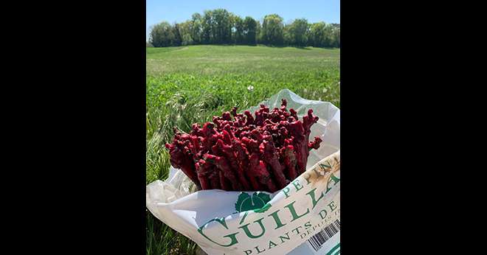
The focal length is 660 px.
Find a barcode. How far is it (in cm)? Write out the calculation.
Position in the image: (325, 235)
Opposite edges: (311, 245), (339, 222)
Span in the image = √((339 - 311)² + (245 - 222)²) = 36 px
Physical span ≈ 4.6 cm
Distance = focal length · physical span / span in the image = 660 · 4.6 / 36 = 84.3 cm
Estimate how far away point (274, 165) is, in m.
0.805
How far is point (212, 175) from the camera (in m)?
0.824
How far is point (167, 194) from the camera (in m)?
0.892
